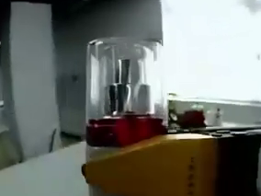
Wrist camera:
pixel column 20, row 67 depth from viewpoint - 7.9 feet
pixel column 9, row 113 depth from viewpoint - 8.2 feet
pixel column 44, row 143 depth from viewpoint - 9.2 feet
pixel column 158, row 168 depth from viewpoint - 0.2 feet
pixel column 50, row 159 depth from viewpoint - 3.6 feet
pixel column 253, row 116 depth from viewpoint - 6.0 feet
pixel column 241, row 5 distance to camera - 5.9 feet
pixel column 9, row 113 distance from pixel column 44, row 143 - 2.4 feet
